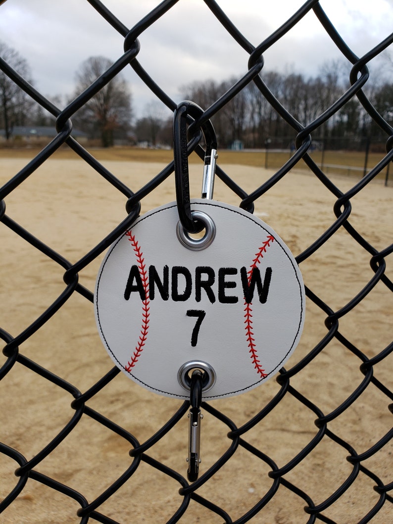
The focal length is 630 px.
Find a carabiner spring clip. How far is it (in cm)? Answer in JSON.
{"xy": [181, 160], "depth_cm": 30.8}
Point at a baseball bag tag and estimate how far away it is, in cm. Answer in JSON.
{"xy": [200, 301], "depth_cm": 34.3}
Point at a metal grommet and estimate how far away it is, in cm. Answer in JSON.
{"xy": [197, 241], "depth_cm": 32.9}
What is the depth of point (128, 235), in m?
0.332
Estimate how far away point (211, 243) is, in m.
0.331
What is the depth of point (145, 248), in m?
0.333
